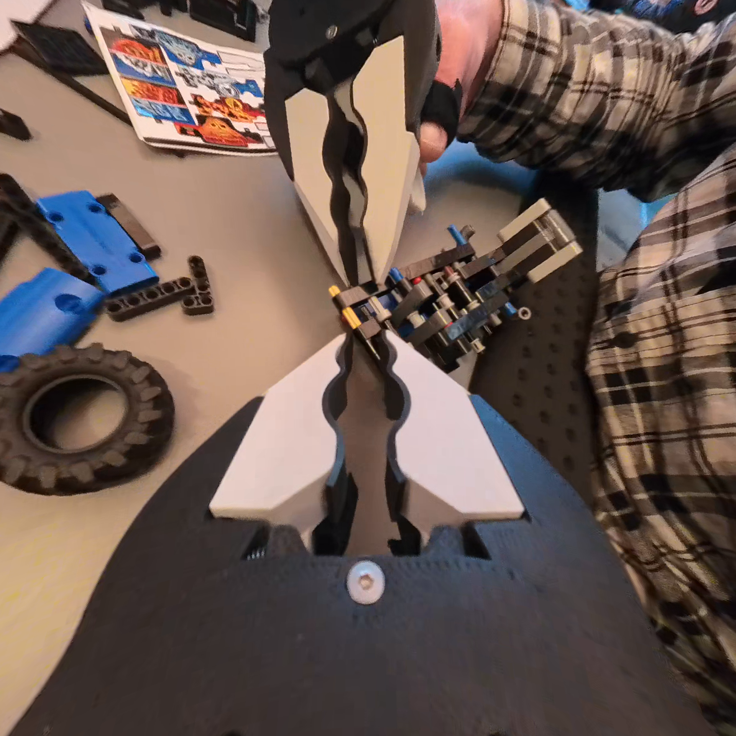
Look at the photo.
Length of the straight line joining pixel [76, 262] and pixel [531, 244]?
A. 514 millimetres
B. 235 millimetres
B
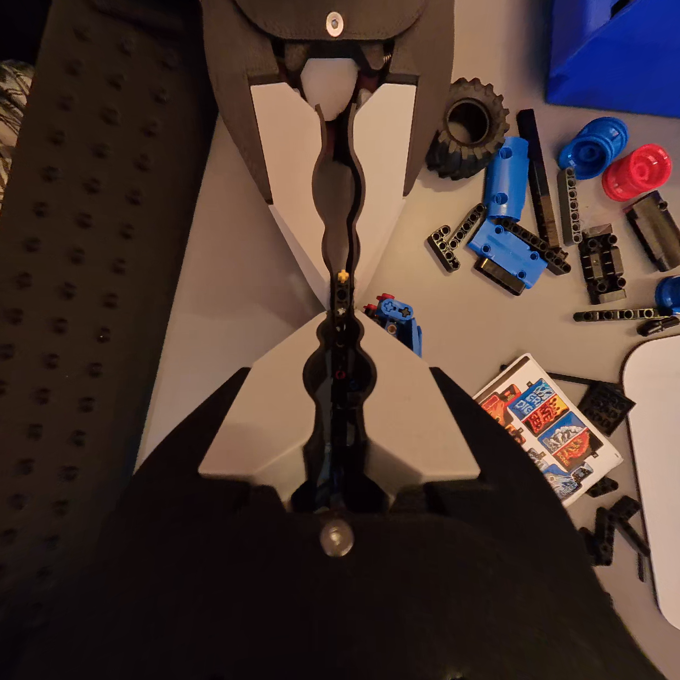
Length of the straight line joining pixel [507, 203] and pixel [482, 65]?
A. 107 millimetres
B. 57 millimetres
A
